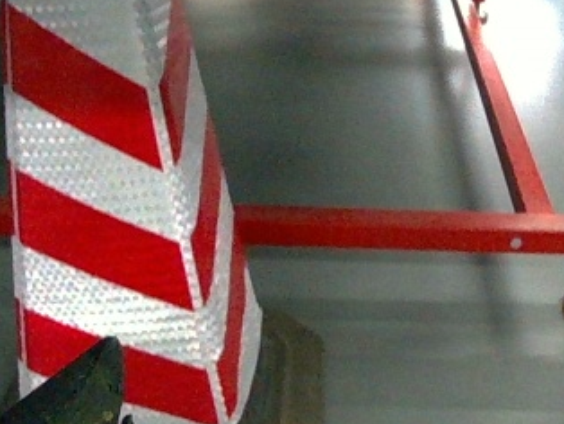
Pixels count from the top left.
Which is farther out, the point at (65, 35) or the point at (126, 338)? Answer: the point at (126, 338)
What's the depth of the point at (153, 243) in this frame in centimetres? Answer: about 60 cm
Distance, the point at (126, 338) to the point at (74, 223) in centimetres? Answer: about 11 cm
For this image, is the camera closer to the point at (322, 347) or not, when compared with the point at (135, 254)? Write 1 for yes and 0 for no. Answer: 0
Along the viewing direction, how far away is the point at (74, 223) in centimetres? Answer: about 59 cm
